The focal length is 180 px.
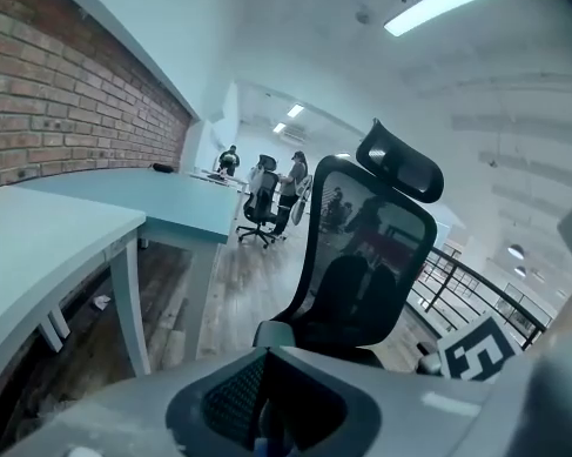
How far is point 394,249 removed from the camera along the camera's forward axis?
55.0cm

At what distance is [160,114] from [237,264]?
1.615 meters

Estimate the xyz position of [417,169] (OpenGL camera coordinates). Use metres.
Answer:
(0.455, 0.215, -0.556)

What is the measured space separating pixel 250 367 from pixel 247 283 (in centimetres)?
158.3

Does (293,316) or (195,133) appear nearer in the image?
(293,316)

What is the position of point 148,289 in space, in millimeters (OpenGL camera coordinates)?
(-951, -399, -971)

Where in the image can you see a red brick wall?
[34,106]

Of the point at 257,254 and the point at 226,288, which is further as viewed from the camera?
the point at 257,254

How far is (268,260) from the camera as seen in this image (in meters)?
2.219

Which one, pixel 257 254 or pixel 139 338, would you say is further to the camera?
pixel 257 254

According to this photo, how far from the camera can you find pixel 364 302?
0.533 m

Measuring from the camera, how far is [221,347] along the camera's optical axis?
0.829 metres

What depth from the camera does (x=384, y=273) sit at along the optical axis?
0.541 metres

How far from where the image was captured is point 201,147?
219.2cm

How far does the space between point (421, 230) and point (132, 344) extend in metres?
1.074

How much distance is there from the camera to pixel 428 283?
260.7 centimetres

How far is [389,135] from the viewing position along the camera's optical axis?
535mm

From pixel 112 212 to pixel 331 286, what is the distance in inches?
23.24
